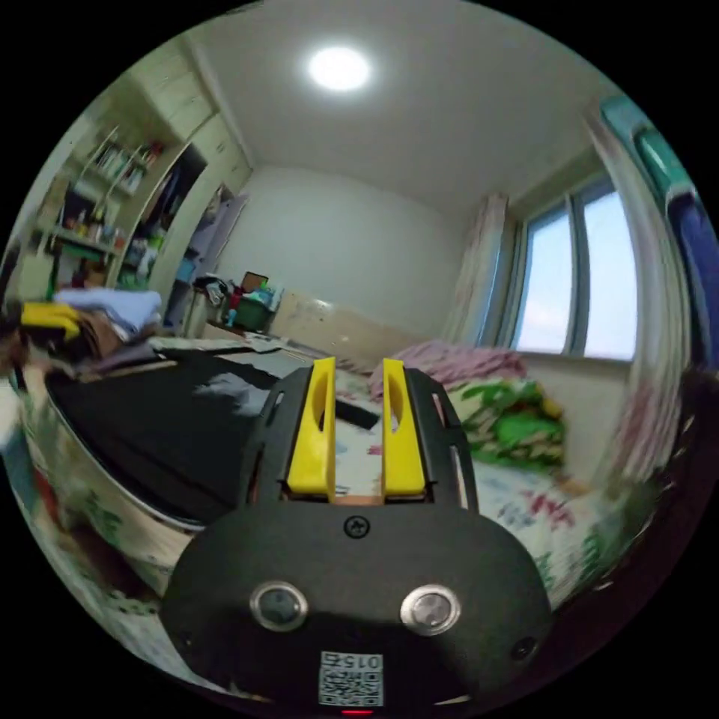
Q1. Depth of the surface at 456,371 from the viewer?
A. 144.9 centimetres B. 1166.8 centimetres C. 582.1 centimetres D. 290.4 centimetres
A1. A

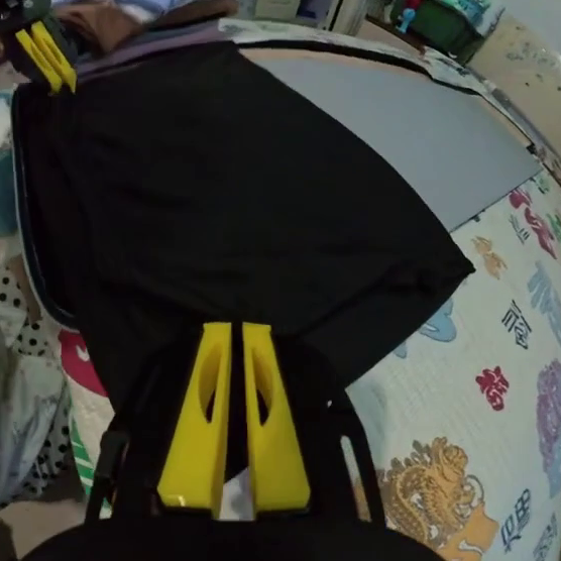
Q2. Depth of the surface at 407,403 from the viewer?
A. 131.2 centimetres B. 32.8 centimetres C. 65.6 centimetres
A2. B

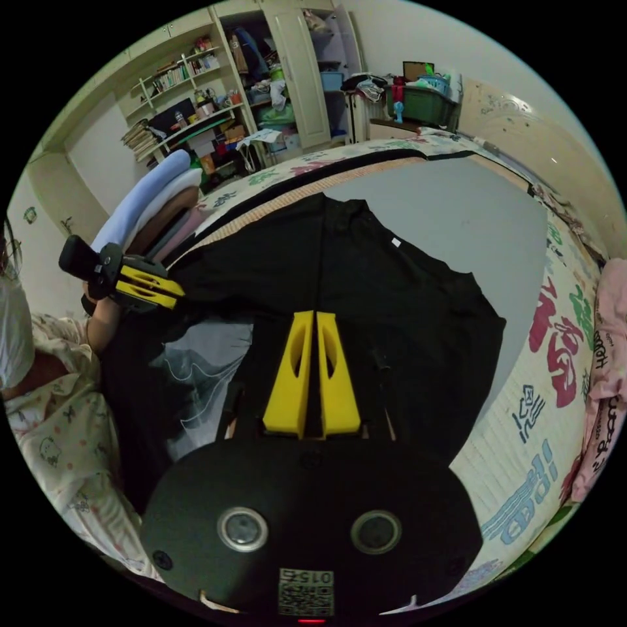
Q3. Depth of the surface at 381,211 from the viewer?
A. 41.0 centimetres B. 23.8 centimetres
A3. A

